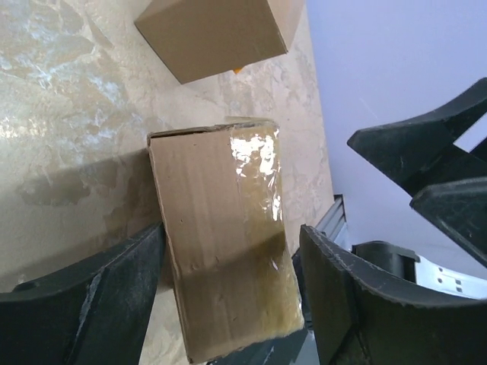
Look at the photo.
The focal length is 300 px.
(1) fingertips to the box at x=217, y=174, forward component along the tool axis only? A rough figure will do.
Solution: 13 millimetres along the approach axis.
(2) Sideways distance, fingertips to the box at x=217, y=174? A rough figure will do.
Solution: Roughly 6 millimetres left for the box at x=217, y=174.
